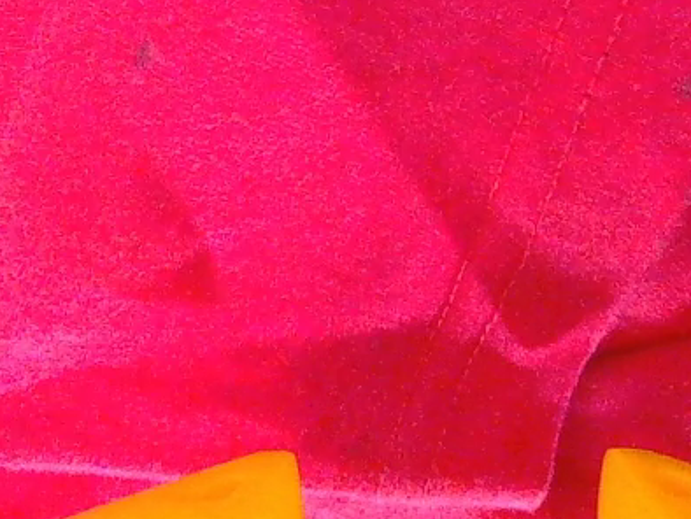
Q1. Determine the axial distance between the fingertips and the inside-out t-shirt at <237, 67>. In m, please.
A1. Approximately 0.019 meters.

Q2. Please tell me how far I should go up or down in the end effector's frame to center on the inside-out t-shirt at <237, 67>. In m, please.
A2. 0.052 meters up.

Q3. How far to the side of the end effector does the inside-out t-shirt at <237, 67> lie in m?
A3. 0.027 meters to the left.

